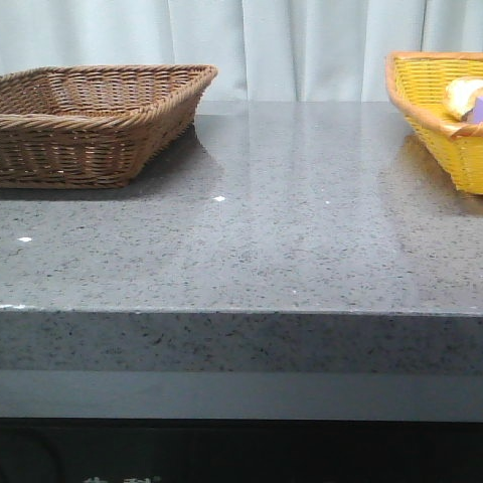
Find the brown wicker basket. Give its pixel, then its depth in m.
(160, 102), 0.669 m
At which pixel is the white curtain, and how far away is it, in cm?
(259, 50), 79.8 cm
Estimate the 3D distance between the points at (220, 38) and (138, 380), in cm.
65.2
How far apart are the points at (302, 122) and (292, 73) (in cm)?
8.6
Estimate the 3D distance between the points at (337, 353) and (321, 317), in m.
0.02
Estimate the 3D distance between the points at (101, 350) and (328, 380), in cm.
12.7
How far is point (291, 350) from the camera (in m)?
0.26
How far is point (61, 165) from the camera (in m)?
0.39
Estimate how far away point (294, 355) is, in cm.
26.0
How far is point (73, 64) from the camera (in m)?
0.83
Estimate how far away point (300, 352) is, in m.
0.26
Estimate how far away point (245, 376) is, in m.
0.29
